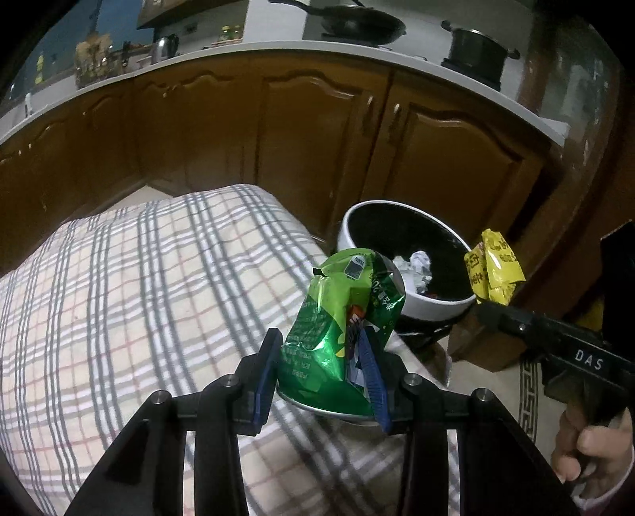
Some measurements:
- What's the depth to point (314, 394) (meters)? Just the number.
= 0.089
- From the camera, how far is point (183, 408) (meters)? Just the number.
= 0.061
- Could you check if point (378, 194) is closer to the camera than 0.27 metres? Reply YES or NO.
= NO
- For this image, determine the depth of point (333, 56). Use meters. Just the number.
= 0.455
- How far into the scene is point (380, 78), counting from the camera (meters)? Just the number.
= 0.453
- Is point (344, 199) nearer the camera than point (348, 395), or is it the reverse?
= point (348, 395)
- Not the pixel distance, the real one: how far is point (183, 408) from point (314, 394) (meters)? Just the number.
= 0.051
